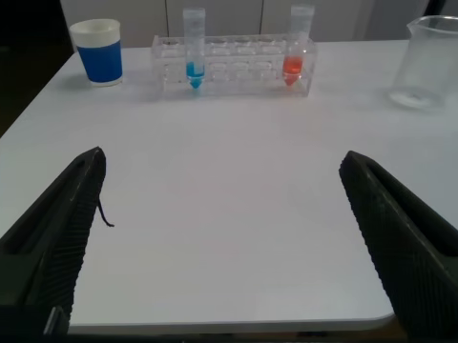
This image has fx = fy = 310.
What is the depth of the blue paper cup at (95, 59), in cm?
50.4
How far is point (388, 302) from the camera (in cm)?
21.6
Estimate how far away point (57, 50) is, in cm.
291.8
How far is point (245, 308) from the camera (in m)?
0.227
